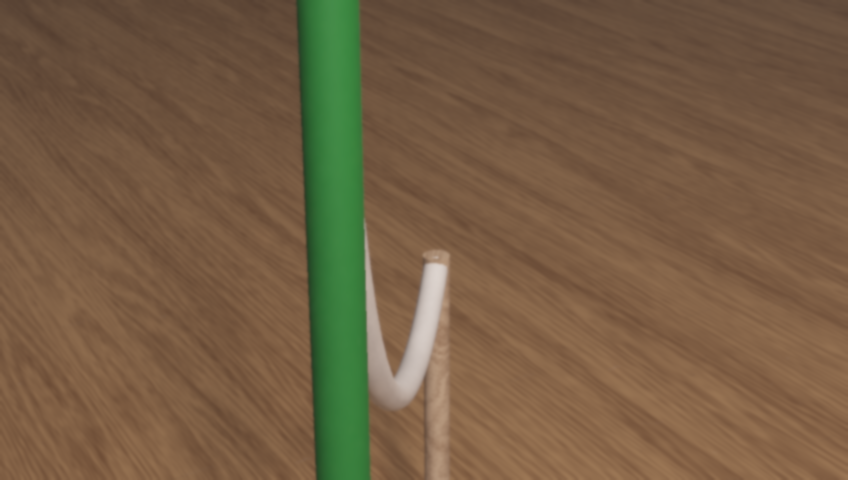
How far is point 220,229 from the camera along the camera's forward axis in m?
1.240

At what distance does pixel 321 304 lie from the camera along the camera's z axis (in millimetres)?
463

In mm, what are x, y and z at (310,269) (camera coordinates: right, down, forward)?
(-36, 9, 462)

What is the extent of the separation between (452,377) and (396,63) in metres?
0.772

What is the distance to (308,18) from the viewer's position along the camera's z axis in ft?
1.404

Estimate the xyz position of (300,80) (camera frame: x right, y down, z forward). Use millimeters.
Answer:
(-37, -48, 440)

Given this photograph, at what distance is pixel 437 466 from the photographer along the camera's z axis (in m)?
0.757

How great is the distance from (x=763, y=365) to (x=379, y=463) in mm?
290

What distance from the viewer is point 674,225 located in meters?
1.242

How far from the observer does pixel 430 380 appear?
0.738 meters

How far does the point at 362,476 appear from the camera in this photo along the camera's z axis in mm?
490

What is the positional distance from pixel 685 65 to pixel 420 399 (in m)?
0.841

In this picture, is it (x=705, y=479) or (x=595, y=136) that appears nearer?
(x=705, y=479)

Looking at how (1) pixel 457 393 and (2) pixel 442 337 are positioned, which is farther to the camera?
(1) pixel 457 393

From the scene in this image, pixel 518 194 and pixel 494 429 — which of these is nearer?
pixel 494 429

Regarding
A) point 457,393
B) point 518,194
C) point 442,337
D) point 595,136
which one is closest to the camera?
point 442,337

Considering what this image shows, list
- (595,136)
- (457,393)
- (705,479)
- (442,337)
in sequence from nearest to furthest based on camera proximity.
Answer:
(442,337) → (705,479) → (457,393) → (595,136)

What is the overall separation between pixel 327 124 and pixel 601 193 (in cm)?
89.4

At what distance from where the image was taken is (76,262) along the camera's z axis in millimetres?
1178

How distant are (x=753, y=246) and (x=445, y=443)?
525 millimetres

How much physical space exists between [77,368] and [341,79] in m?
0.630

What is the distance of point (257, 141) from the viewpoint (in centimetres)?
145.1

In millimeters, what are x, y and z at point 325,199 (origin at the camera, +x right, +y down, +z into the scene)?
(-30, -12, 449)
